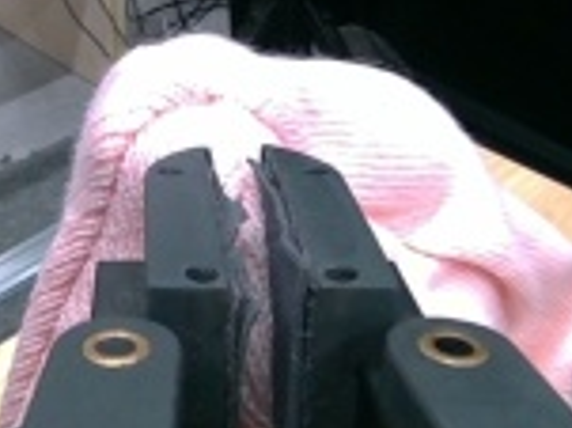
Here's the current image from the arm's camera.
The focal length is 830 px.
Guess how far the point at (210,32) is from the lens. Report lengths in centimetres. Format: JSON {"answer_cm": 202.9}
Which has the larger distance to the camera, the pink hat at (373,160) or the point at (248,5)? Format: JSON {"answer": "point at (248,5)"}
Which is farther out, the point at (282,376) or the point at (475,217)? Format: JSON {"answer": "point at (475,217)"}
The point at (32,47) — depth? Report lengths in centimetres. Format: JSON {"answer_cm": 193.3}
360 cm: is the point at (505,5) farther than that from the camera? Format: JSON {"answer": false}
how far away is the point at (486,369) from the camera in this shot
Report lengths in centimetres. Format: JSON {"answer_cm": 7.1}
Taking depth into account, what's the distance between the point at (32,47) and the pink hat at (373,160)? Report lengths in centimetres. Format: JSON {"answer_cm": 195.7}
